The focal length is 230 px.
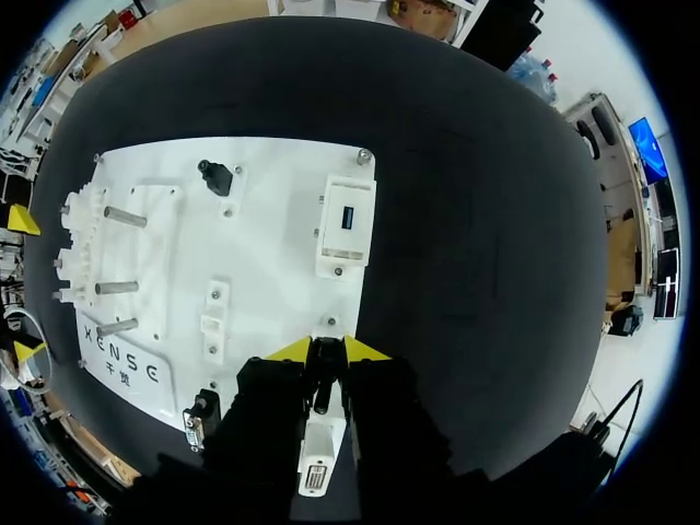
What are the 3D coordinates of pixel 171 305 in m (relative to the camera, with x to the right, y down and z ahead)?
(-0.121, 0.036, 0.134)

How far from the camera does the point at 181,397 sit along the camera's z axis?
0.425 feet

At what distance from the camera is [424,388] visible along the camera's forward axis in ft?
0.50

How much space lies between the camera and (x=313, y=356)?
90 mm

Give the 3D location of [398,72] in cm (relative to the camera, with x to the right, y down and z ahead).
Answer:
(5.9, -17.9, 16.8)

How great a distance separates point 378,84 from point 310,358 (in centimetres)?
21.7

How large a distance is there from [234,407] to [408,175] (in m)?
0.17

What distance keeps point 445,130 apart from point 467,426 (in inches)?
11.02

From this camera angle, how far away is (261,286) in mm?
140

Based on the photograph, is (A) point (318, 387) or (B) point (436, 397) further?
(B) point (436, 397)

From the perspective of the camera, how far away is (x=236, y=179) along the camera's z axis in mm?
143

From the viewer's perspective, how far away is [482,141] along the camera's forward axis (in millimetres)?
169

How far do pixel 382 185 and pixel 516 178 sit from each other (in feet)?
0.49

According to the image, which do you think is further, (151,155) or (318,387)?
(151,155)

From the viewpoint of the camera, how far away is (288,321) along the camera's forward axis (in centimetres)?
14.0

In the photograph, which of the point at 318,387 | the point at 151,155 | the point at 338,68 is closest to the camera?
the point at 318,387

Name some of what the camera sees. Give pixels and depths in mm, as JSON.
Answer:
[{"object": "blue port", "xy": [347, 224], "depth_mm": 125}, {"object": "slim dark plug", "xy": [325, 372], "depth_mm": 89}]

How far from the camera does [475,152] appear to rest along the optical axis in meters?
0.17
